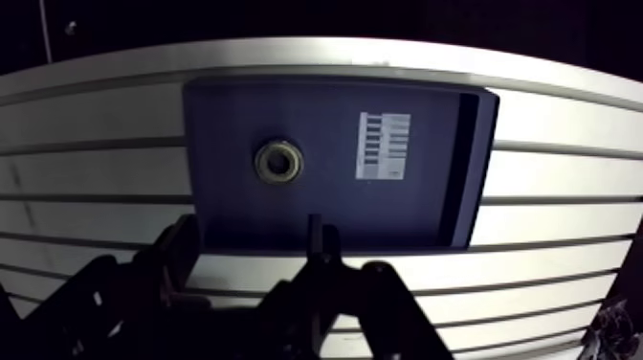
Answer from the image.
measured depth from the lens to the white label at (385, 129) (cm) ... 25.4
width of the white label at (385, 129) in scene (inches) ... 1.4
